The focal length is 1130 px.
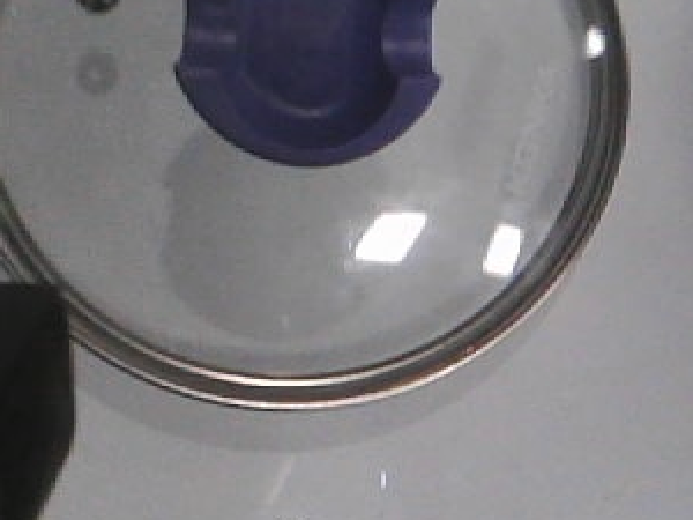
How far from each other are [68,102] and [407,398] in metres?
0.115

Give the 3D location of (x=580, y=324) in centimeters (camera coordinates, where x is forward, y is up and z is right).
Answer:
(30.3, -1.7, 6.2)

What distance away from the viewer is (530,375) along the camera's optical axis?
0.985ft

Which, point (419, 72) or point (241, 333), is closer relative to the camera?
point (419, 72)

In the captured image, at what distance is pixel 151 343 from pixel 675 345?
0.449 feet

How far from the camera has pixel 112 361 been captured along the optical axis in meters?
0.285

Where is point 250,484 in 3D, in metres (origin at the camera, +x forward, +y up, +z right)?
(0.292, -0.054, -0.023)

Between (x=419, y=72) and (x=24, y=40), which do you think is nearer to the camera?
(x=419, y=72)

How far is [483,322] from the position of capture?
0.296 m

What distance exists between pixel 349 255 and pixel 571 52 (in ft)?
0.274

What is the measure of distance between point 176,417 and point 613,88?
0.142m

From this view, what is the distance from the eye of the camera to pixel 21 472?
0.099m

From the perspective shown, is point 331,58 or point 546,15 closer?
point 331,58

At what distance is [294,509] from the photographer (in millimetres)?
293

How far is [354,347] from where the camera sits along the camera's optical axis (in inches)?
11.64

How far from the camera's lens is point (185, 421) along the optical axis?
11.47 inches

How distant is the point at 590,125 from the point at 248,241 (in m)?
0.097

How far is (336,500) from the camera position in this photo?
0.966 feet

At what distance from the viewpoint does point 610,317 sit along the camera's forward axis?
30.3cm

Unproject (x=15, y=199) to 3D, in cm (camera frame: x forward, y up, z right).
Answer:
(29.0, 1.5, -8.2)

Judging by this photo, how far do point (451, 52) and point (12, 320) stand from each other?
0.216 meters
